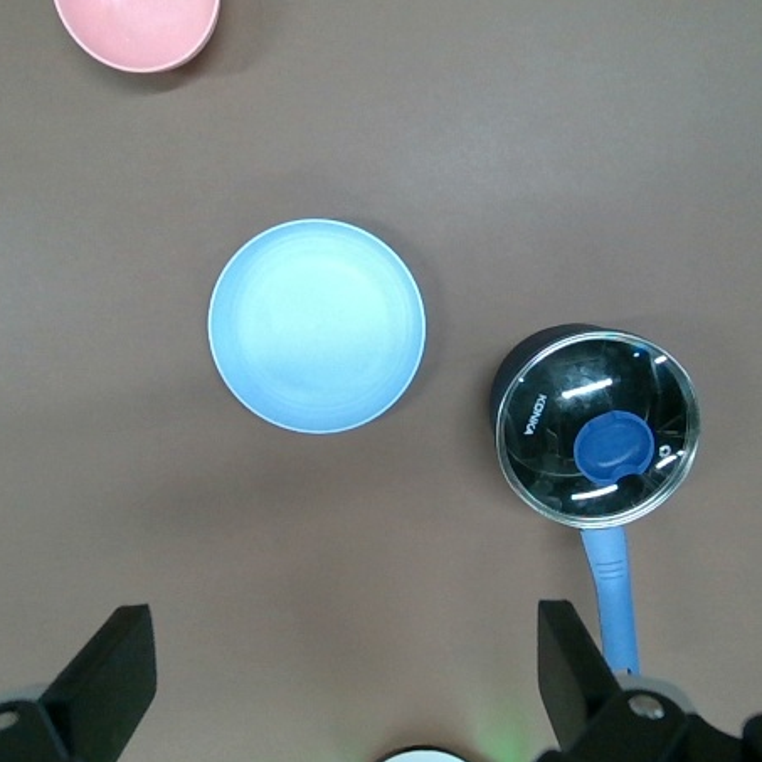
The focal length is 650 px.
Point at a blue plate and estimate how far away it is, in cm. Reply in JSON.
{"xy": [317, 325], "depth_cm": 61.5}
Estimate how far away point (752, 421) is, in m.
0.622
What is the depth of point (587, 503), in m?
0.560
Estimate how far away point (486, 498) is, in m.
0.647
